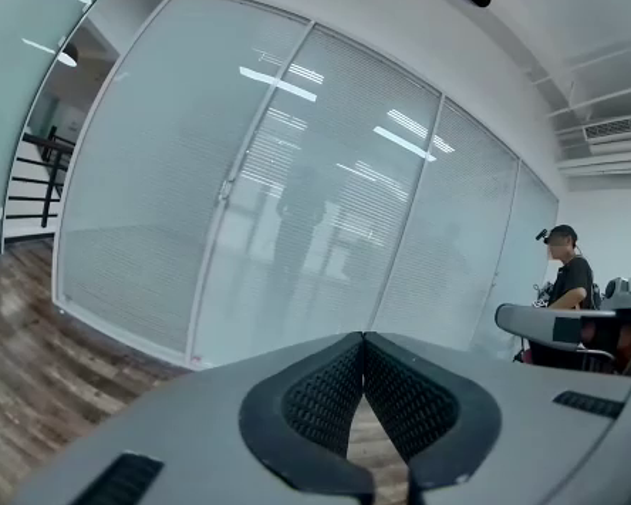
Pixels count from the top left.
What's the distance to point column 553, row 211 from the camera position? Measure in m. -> Estimated at 1.553 meters.
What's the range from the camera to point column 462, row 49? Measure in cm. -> I'd estimate 111.7 centimeters.
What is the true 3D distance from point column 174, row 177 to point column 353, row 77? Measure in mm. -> It's about 1228 millimeters.
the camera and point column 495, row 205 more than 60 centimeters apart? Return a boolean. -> True
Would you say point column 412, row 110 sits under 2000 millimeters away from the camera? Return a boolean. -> True
